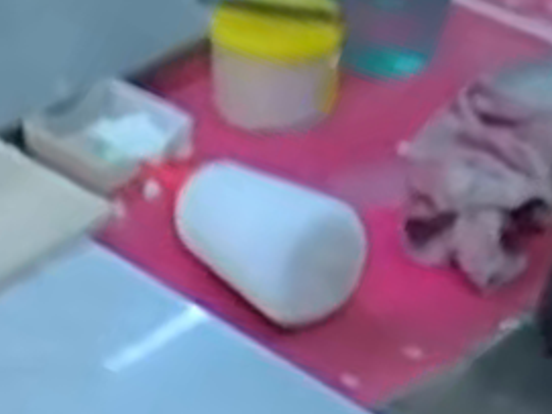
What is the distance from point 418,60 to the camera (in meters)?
1.033

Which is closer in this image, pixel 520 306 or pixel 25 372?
pixel 25 372

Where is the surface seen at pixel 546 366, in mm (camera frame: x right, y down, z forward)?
(123, 73, 717)

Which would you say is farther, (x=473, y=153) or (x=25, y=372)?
(x=473, y=153)

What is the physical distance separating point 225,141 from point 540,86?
19.3cm

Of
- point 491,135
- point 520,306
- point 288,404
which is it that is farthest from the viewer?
point 491,135

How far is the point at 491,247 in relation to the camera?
80.0 cm

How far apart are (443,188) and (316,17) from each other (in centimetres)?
14.6

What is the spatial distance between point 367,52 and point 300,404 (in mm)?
365

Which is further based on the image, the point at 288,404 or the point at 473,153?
the point at 473,153

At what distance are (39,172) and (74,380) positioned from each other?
0.196 metres

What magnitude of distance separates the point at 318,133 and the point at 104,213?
0.156m

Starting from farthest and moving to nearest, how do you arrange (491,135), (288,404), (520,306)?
(491,135) > (520,306) > (288,404)

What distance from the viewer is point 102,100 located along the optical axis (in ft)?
3.120

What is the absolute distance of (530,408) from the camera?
716 millimetres

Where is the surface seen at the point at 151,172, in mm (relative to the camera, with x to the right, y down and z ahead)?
(-70, -20, 882)

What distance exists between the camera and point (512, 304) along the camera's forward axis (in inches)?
32.14

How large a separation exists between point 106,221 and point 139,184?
0.041 meters

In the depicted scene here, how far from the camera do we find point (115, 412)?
68.8cm

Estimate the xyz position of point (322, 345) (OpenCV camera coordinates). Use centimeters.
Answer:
(2.3, 6.8, 76.4)

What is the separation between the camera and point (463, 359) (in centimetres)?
75.6

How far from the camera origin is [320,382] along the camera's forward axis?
72.5cm

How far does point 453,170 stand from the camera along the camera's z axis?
87.6 centimetres
